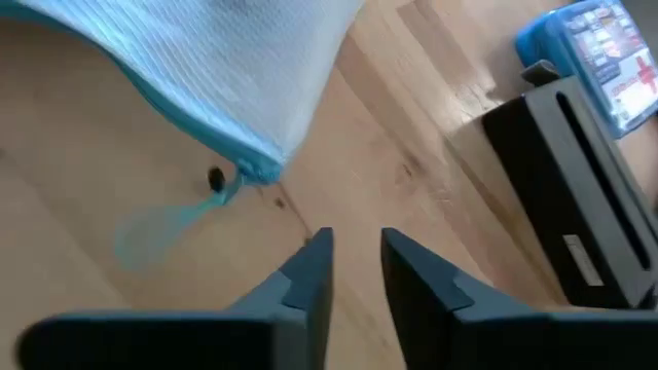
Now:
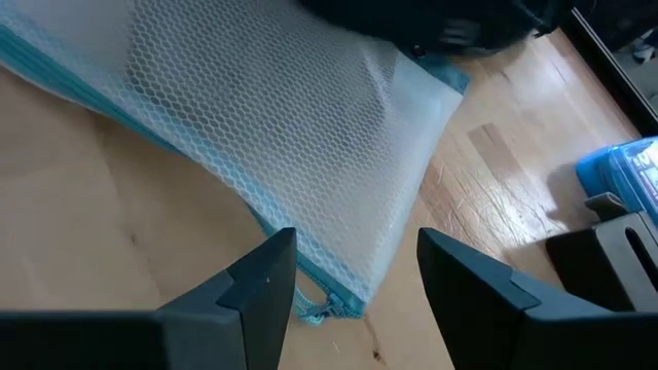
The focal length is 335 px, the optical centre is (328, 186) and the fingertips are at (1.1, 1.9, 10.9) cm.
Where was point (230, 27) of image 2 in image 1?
out of view
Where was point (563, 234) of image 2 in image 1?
[498, 107]
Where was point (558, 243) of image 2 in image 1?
[493, 116]
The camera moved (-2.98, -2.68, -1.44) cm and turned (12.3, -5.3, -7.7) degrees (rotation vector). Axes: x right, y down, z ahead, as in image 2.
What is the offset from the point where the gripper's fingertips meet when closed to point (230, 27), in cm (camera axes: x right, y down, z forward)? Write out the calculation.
Same point in image 1: out of view, so can't triangulate
Depth: about 19.5 cm
Right of the camera = (x - centre x) * depth / focal length = (230 - 328) * 19.5 / 335 = -5.7 cm
Down from the camera = (y - centre y) * depth / focal length = (27 - 186) * 19.5 / 335 = -9.3 cm
Offset = (right, down, depth) - fingertips = (-5.7, -9.3, 19.5) - (1.1, 1.9, 10.9) = (-6.8, -11.2, 8.6) cm
Is that point where the fingertips would close? no
